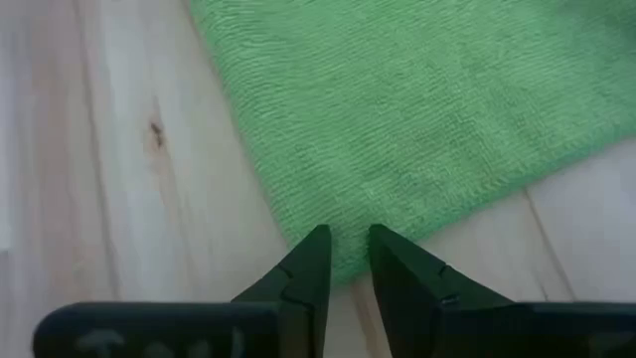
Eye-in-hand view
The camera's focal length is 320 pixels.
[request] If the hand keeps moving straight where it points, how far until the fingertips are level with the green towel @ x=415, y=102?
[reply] 2.9 centimeters.
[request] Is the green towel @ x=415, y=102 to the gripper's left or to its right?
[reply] Right.
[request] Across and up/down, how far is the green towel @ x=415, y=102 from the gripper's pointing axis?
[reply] Right 2.6 centimeters, then up 4.0 centimeters.
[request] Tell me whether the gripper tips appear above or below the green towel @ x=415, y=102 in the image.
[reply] Below.
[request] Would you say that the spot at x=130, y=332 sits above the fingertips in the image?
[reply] No.
